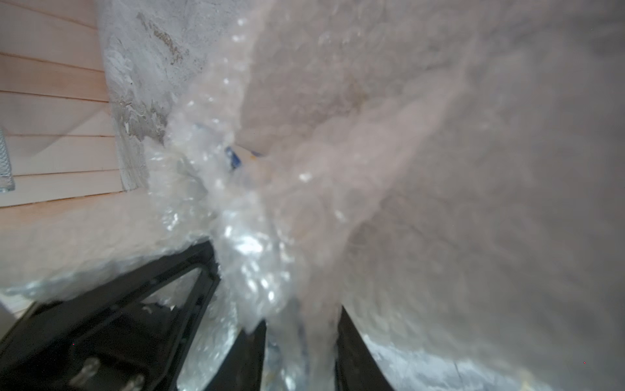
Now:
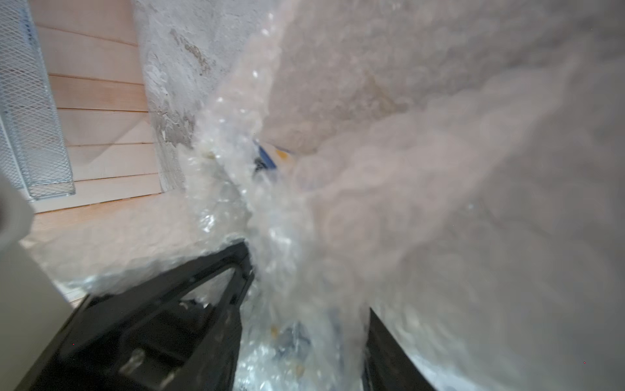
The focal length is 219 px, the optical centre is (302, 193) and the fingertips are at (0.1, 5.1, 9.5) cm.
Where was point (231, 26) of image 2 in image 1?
[207, 14]
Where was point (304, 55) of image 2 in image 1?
[282, 58]
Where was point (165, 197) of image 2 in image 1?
[126, 196]
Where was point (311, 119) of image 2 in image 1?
[290, 119]
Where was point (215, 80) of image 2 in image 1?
[187, 71]
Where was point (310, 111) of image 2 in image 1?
[288, 111]
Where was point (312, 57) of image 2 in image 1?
[290, 60]
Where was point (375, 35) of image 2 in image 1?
[354, 41]
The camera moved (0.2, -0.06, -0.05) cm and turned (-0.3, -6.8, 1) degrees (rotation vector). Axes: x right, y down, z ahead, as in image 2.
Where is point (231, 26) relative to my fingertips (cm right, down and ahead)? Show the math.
Same point in image 1: (207, 14)
Lens distortion: small
With the camera's turn undone = (207, 14) rotated by (0.3, 6.8, -1) degrees = (233, 21)
Shift in y = 21 − 26 = -5 px, too small to triangulate
Estimated depth ≈ 17.5 cm
Right of the camera ≈ -5.6 cm
Down from the camera ≈ -12.5 cm
Offset = (right, down, depth) − fingertips = (-5.6, -12.5, 17.5) − (0.1, 5.1, 9.5) = (-5.7, -17.6, 8.0) cm
If I closed now, would that point be between the fingertips? no
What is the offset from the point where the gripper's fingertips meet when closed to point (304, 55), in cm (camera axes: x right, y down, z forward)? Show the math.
Same point in image 1: (282, 58)
Lens distortion: small
With the camera's turn undone = (282, 58) rotated by (0.3, 6.8, -1) degrees = (306, 57)
Shift in x = 306 − 304 = 2 px, too small to triangulate
Estimated depth ≈ 12.7 cm
Right of the camera ≈ 0.1 cm
Down from the camera ≈ -7.5 cm
Offset = (right, down, depth) − fingertips = (0.1, -7.5, 12.7) − (0.1, 5.1, 9.5) = (0.0, -12.6, 3.2) cm
If I closed now, would that point be between the fingertips? no
